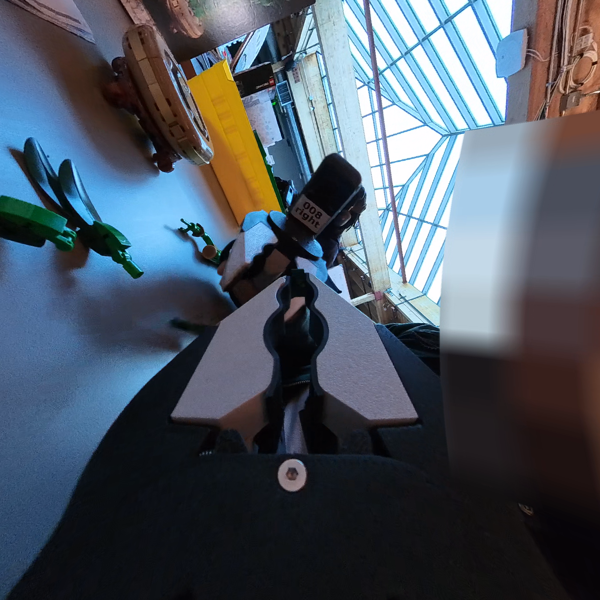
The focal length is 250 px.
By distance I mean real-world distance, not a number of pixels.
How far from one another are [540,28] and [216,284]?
2957 millimetres

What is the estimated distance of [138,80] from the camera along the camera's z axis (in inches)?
7.53

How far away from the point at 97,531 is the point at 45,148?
0.164 m

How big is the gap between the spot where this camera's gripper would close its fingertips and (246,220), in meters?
0.104

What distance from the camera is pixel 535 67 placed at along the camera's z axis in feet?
6.054

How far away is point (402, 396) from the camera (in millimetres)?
69

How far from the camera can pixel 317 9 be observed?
4.568m

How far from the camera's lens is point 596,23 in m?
1.743

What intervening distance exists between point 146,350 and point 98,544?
112 mm

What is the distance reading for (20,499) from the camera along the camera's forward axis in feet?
0.231

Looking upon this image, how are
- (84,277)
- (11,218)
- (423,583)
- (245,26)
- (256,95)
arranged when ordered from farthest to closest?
1. (256,95)
2. (245,26)
3. (84,277)
4. (11,218)
5. (423,583)

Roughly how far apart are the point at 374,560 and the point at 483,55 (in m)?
5.986

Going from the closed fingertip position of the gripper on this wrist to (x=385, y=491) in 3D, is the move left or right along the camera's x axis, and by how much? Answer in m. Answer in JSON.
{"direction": "right", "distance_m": 0.017}

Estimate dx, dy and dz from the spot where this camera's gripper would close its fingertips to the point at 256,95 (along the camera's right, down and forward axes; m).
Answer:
(-0.198, -0.916, 0.992)

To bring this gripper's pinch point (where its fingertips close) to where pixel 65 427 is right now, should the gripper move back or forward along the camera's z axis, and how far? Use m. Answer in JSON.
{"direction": "back", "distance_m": 0.065}

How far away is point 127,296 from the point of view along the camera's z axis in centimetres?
14.2

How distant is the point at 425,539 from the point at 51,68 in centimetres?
26.2

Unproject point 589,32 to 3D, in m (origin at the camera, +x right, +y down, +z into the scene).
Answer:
(1.976, -1.827, 1.718)

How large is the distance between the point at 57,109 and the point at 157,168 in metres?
0.110

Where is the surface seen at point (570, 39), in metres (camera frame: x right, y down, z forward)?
(1.863, -1.795, 1.732)

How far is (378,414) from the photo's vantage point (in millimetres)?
65

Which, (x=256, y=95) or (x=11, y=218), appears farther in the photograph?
(x=256, y=95)

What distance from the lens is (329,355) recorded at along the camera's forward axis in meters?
0.083

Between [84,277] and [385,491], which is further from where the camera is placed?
[84,277]

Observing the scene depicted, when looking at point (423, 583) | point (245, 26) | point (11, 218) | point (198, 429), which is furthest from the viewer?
point (245, 26)

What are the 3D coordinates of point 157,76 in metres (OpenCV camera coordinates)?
(-0.108, -0.169, 0.191)

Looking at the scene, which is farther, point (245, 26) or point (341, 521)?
point (245, 26)
